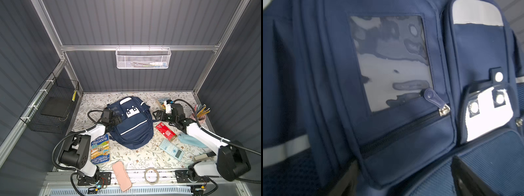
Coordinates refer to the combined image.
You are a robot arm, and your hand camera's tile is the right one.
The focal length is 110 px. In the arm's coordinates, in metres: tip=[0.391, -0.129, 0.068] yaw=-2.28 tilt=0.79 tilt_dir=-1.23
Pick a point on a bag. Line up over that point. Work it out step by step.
Bag: pixel (400, 128)
Where the gripper would land: (397, 159)
Error right in the image ≈ 0.003 m
Error up in the image ≈ 0.025 m
Image right, in the arm's axes = (cos(yaw), sin(yaw)) = (cos(-2.28), sin(-2.28)) = (-0.651, -0.759)
Image up, in the arm's axes = (-sin(yaw), cos(yaw)) = (0.759, -0.651)
Move = error right · image right + error up · image up = 0.003 · (-0.651, -0.759) + 0.025 · (0.759, -0.651) = (0.017, -0.019) m
New position = tip + move = (0.391, -0.129) + (0.017, -0.019) = (0.408, -0.148) m
Length of the move = √(0.017² + (-0.019)²) = 0.025 m
Lined up before the move (within 0.02 m)? 0.025 ≥ 0.02, so no
